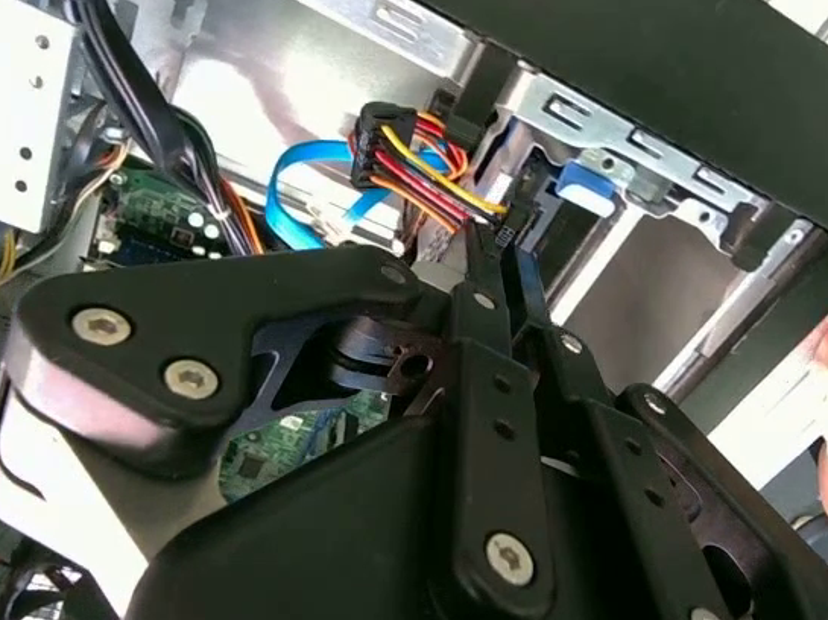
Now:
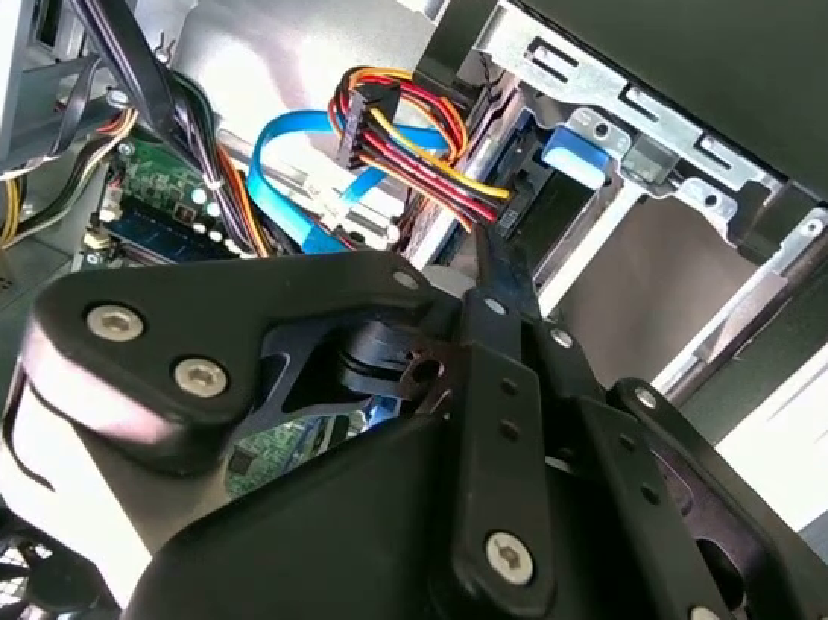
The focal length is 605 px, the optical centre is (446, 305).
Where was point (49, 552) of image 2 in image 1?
[77, 574]
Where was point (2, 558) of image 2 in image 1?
[30, 585]
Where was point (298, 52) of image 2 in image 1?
[283, 72]
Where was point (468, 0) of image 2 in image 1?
[490, 64]
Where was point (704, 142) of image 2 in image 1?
[701, 172]
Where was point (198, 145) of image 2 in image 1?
[203, 179]
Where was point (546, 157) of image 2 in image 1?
[559, 190]
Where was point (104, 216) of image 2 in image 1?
[103, 247]
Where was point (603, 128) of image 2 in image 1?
[610, 162]
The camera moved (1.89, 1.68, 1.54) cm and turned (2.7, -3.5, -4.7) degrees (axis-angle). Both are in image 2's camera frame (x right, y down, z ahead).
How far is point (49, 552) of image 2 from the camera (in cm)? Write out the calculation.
Same point in image 1: (77, 574)
Lens distortion: small
Without the rotation = (77, 574) rotated by (-2.7, 3.5, 4.7) degrees = (98, 569)
Parallax in x = 98 - 49 = 49 px
Pixels from centre = 98 - 446 = -348 px
Depth = (focal length * move right - pixels from centre * move ahead) / parallax = (605 * 1.89 - (-348) * 1.54) / 49 = (1143.45 - (-535.92)) / 49 = 1679.37 / 49 = 34.3 cm
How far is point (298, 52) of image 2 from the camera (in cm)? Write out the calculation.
Same point in image 1: (283, 72)
Lens distortion: small
Without the rotation = (283, 72) rotated by (-2.7, 3.5, 4.7) degrees = (342, 96)
Parallax in x = 342 - 298 = 44 px
Pixels from centre = 342 - 446 = -104 px
Depth = (focal length * move right - pixels from centre * move ahead) / parallax = (605 * 1.89 - (-104) * 1.54) / 44 = (1143.45 - (-160.16)) / 44 = 1303.61 / 44 = 29.6 cm
